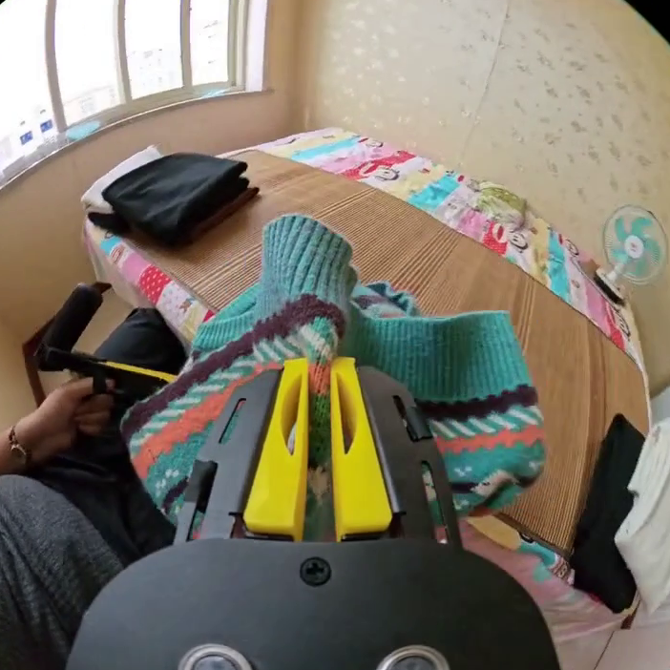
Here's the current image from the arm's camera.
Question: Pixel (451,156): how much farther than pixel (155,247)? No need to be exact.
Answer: around 0.80 metres

